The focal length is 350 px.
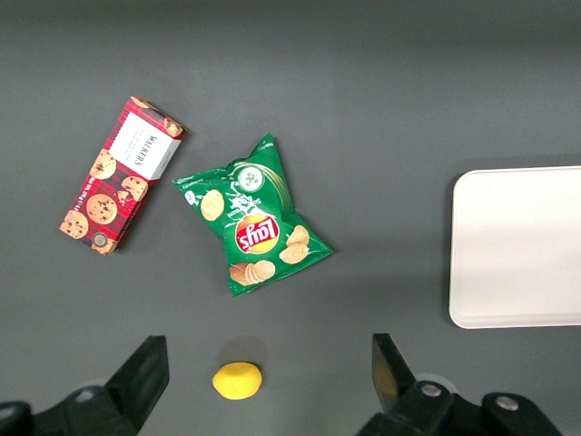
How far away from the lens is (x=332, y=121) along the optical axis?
0.517m

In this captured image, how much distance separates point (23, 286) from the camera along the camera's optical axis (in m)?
0.564

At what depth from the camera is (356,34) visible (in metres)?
0.494

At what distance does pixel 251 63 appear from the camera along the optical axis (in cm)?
50.3

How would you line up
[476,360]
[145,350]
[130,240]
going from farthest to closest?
[476,360] > [130,240] > [145,350]

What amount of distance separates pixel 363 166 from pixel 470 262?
22.9 centimetres

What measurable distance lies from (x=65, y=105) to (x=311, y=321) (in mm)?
498

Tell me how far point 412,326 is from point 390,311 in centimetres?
4.7

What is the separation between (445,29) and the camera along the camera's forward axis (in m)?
0.492

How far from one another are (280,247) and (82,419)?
0.425 metres

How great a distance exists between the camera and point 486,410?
9.2 cm

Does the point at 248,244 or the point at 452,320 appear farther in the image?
the point at 452,320

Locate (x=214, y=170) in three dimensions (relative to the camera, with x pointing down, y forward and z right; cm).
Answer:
(-7.5, 50.1, -11.1)

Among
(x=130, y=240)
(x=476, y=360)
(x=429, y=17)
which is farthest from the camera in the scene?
(x=476, y=360)

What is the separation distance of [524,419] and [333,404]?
583 millimetres

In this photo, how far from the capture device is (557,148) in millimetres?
523

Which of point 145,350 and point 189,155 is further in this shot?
point 189,155

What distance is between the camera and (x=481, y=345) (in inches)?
23.02

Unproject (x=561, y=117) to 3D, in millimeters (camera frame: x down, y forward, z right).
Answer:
(-155, 516, 395)

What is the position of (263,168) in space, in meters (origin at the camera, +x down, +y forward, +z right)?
(-0.075, 0.490, -0.041)

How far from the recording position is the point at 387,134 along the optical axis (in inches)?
20.49

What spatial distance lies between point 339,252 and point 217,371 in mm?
288

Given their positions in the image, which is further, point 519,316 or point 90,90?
point 519,316
